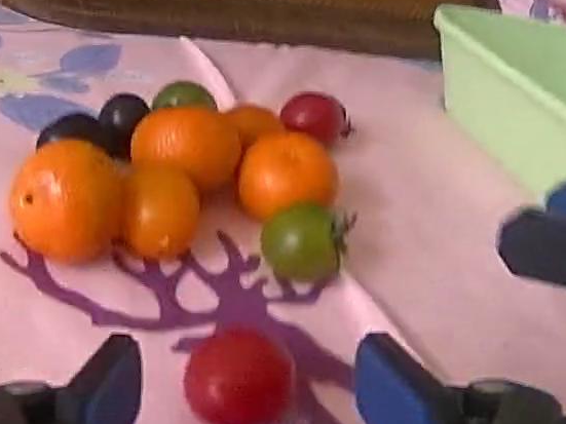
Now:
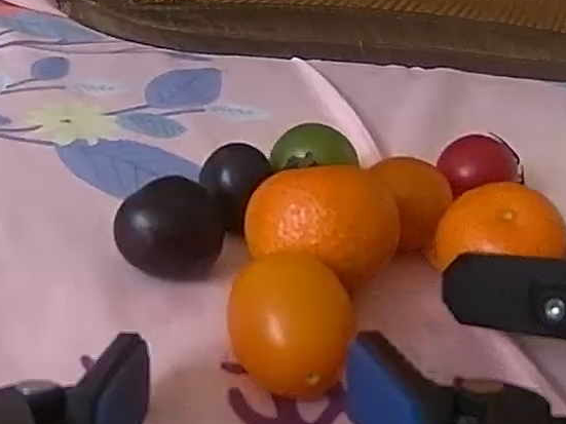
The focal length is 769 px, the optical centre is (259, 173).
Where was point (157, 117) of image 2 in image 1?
[69, 79]
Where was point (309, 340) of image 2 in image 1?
[167, 220]
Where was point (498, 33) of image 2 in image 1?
[359, 19]
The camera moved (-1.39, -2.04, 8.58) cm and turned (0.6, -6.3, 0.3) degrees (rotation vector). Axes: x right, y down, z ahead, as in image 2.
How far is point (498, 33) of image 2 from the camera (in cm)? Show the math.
Same point in image 1: (359, 19)
Lens distortion: too large to triangulate
Estimated depth ≈ 42.9 cm
